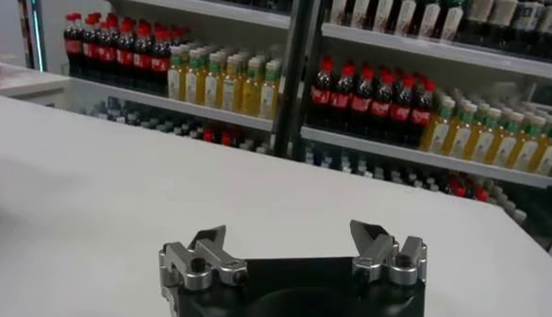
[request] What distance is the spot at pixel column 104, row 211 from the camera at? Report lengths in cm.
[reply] 41.1 centimetres
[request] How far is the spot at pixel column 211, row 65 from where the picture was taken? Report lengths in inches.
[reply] 45.6 inches
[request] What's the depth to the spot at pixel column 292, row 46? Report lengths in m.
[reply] 0.981 metres
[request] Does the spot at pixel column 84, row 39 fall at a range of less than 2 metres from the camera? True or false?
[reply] true
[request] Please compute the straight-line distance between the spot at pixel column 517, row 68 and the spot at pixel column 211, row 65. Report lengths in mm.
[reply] 1019 millimetres
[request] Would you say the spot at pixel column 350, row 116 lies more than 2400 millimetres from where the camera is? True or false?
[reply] false
